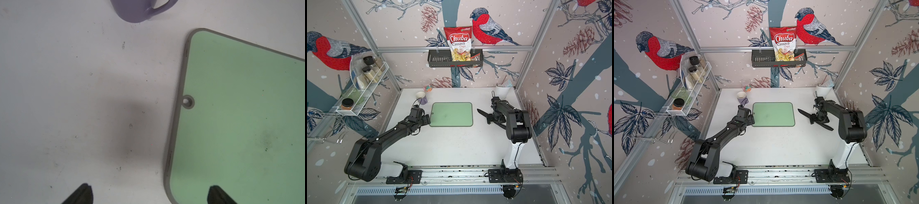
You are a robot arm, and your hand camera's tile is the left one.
required lateral move for the purple mug located at (142, 5): left
the purple mug located at (142, 5) offset from the jaw tips along pointing direction (cm): 15.8
